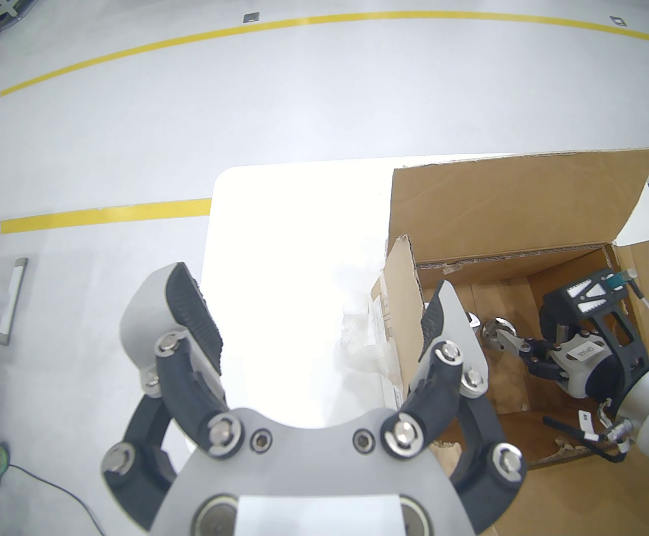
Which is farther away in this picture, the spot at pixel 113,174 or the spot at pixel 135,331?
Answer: the spot at pixel 113,174
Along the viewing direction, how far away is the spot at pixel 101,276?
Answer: 119 cm
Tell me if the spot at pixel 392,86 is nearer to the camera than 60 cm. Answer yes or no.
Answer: no
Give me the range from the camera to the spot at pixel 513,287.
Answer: 43 cm
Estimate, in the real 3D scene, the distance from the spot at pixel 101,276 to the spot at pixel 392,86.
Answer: 191 cm
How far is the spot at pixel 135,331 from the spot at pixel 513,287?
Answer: 55 cm
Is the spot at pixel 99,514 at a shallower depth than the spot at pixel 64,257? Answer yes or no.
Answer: yes
